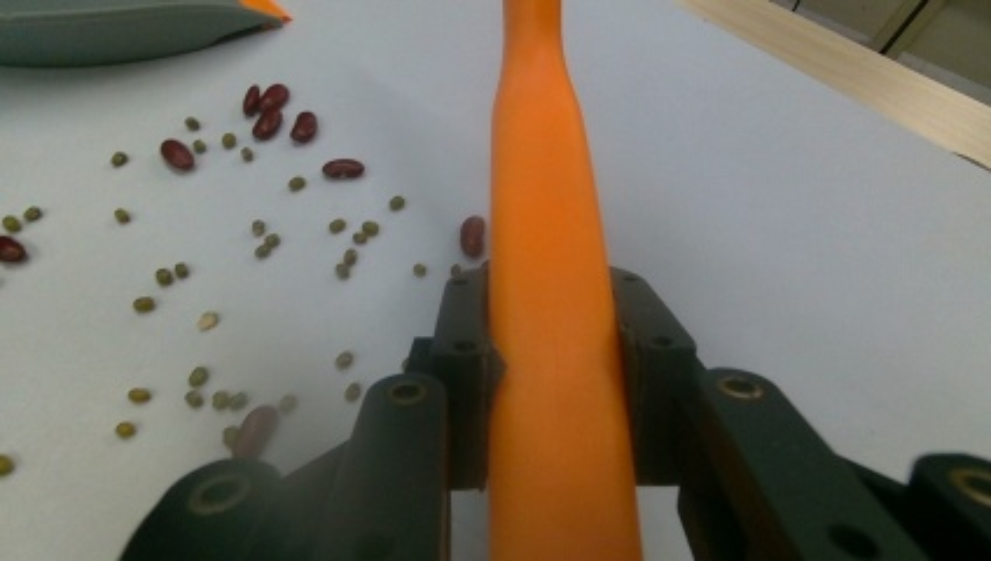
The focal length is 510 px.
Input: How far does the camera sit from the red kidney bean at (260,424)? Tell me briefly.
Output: About 13.7 cm from the camera.
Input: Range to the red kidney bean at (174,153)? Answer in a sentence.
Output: I'd say 18.3 cm.
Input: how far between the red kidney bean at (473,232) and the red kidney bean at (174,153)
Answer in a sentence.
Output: That's roughly 11.3 cm.
